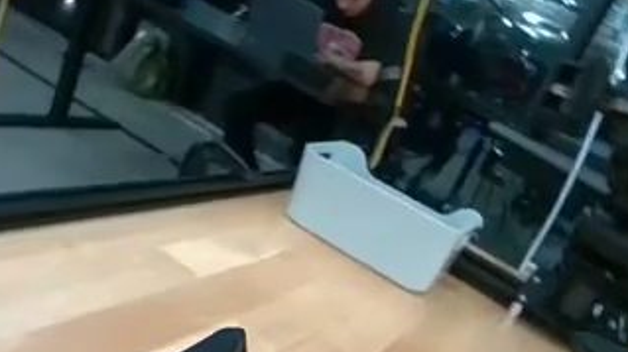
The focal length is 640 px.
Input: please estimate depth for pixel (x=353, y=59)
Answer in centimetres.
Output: 251.1
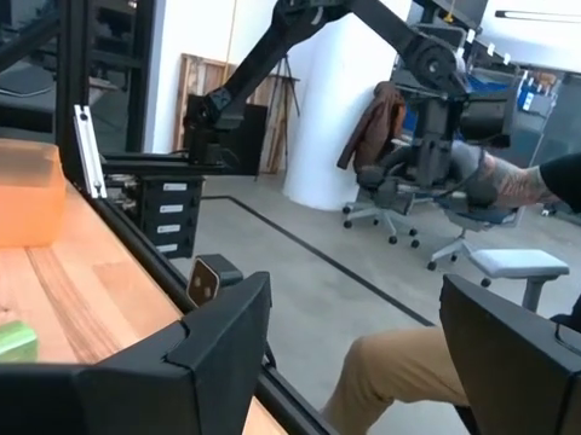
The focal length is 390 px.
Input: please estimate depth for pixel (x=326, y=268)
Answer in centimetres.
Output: 250.2
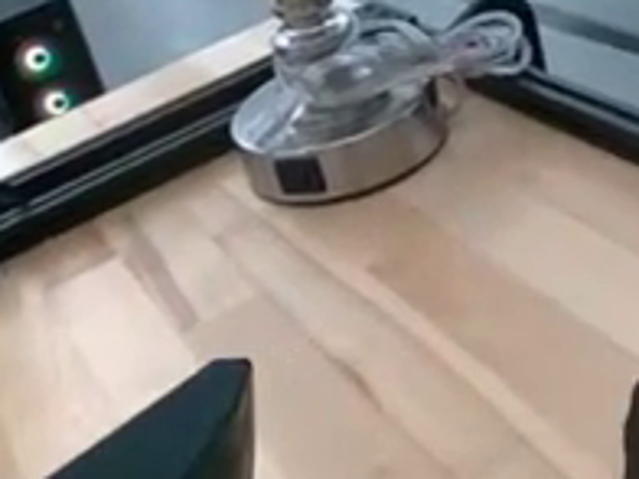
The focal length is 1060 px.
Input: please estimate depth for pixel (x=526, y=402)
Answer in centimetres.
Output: 42.0
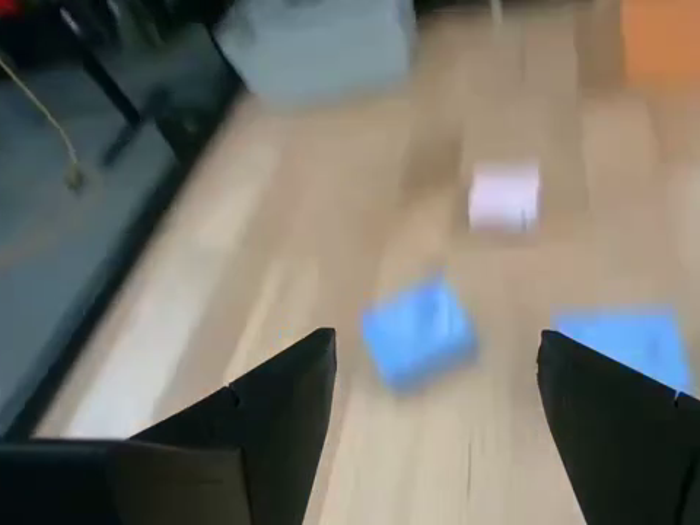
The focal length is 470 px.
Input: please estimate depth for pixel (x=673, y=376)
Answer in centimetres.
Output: 19.3
